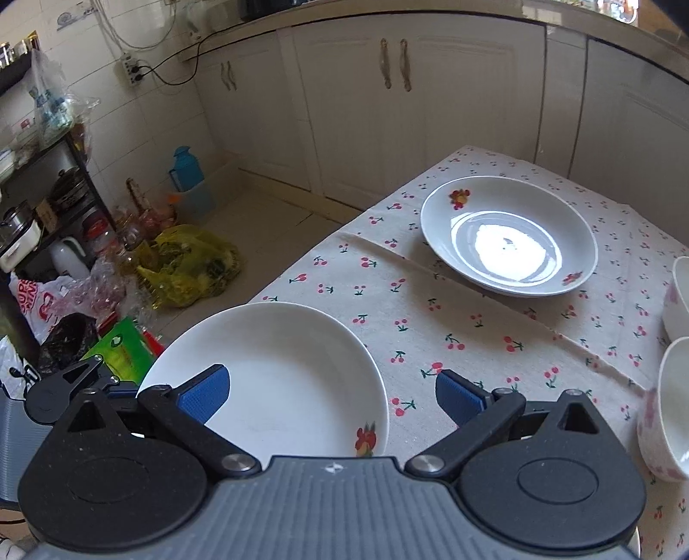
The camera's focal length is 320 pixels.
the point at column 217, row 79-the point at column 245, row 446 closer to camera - the point at column 245, row 446
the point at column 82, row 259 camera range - 1055 millimetres
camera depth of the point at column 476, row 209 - 335 millimetres
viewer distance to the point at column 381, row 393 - 188 millimetres
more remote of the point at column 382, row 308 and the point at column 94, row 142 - the point at column 94, row 142
